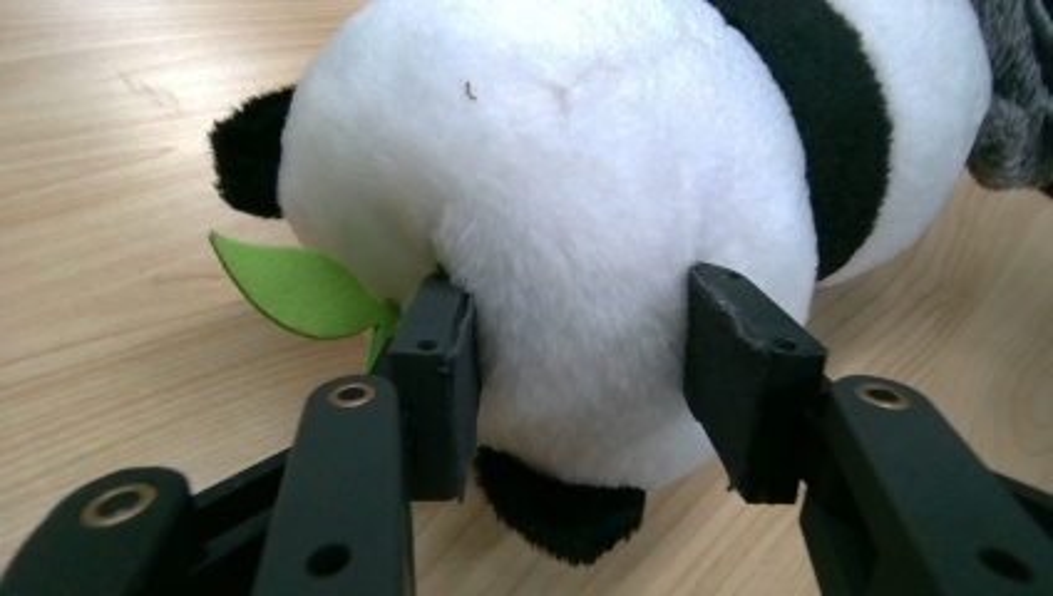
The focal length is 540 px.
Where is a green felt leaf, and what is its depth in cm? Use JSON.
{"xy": [296, 286], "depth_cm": 11.1}
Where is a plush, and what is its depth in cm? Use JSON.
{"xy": [560, 147], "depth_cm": 8.6}
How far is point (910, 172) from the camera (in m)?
0.142
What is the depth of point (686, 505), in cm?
16.7
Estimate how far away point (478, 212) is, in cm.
8.6
